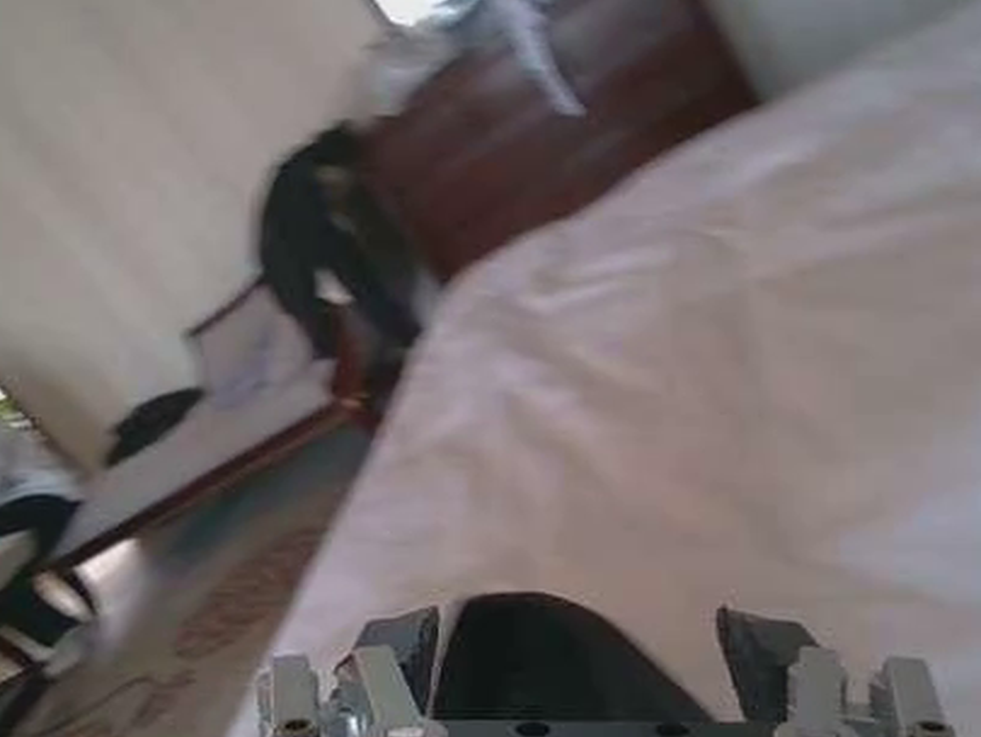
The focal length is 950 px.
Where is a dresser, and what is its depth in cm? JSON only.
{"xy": [478, 166], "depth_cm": 295.0}
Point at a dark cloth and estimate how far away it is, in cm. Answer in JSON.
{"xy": [306, 243], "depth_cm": 276.6}
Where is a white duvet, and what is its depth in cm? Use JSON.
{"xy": [928, 367], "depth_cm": 58.6}
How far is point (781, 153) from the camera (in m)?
1.17
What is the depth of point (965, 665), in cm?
41.3
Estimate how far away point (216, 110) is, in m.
3.46
